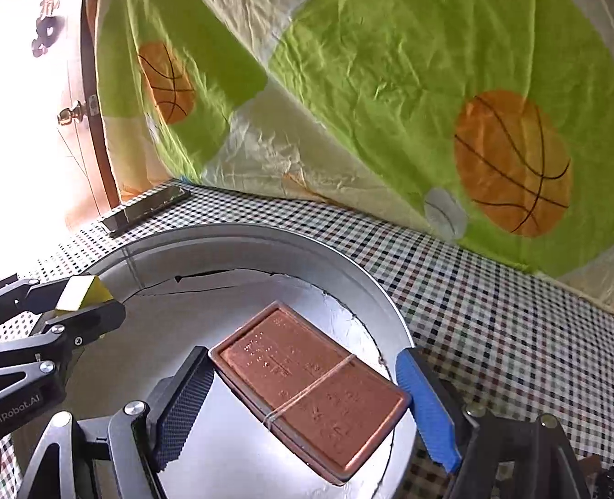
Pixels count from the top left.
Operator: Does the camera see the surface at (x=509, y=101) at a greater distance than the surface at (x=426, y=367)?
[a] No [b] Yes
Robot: [b] Yes
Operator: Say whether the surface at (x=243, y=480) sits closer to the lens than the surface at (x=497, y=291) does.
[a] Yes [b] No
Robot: [a] Yes
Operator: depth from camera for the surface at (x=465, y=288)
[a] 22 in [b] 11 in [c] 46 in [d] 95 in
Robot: [b] 11 in
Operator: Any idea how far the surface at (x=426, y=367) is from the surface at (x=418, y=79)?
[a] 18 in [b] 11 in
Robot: [b] 11 in
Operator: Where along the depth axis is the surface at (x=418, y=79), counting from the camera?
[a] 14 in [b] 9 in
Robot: [b] 9 in
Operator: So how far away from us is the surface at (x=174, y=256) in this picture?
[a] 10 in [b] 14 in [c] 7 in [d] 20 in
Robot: [a] 10 in
